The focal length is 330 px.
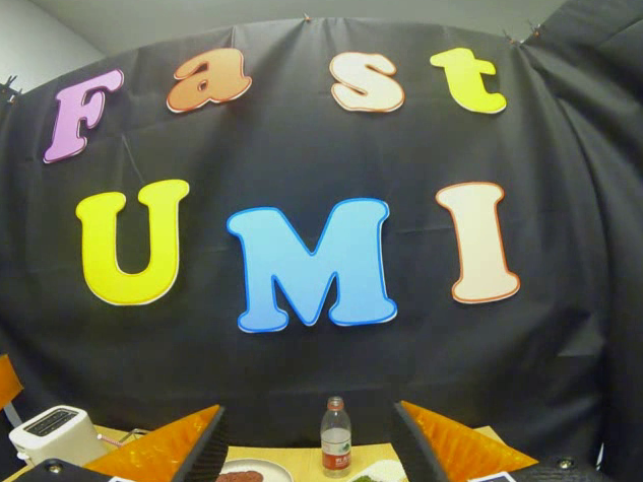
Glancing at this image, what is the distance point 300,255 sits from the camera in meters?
0.69

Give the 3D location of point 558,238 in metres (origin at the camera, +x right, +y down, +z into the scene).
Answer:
(0.581, -0.026, 0.649)

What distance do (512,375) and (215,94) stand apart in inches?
42.89

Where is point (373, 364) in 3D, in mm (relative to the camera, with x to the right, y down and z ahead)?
(116, 302, 653)

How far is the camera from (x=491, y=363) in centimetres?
62.6

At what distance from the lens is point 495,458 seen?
7.5cm

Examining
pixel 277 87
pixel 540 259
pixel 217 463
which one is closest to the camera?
pixel 217 463

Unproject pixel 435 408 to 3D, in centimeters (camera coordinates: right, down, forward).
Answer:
(27.1, 42.7, 62.6)

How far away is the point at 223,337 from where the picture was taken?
67.1 centimetres

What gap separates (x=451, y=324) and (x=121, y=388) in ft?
2.73

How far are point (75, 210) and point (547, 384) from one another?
4.300 ft

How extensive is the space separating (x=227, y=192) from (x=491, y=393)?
0.82 metres

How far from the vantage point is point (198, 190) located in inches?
28.33

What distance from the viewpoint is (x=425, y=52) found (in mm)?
782

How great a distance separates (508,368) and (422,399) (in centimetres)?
22.4

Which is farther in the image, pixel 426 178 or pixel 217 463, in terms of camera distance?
pixel 426 178

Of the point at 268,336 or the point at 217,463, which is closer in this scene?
the point at 217,463

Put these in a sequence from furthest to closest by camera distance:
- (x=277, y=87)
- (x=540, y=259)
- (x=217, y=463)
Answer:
(x=277, y=87) → (x=540, y=259) → (x=217, y=463)

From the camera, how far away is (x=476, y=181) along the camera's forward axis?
27.59 inches

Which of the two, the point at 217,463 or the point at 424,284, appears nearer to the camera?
the point at 217,463

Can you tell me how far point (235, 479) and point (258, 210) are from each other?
65.2cm

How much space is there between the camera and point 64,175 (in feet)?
2.22

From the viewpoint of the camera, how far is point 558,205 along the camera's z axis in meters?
0.66
